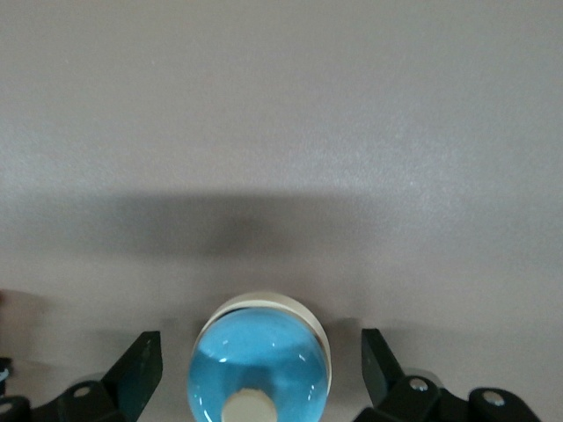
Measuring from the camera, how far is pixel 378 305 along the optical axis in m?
0.157

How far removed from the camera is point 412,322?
0.514 ft

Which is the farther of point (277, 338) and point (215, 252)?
point (215, 252)

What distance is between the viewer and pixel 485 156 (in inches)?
5.95

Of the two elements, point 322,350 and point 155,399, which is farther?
point 155,399

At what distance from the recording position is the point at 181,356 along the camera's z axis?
0.164 metres

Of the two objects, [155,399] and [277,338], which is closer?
[277,338]

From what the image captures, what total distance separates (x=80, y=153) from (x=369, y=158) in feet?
0.449

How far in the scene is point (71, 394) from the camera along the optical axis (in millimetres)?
101

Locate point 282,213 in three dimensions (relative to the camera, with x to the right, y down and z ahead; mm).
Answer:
(0, 0, 158)

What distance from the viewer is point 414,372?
15.7 centimetres

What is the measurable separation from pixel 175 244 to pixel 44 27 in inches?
4.75

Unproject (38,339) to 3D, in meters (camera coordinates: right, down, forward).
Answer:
(-0.122, 0.063, 0.167)

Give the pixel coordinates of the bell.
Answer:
(259,369)

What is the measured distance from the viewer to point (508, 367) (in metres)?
0.155

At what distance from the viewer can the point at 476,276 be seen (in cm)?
15.4

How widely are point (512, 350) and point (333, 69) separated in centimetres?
15.2

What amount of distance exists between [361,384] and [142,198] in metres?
0.136
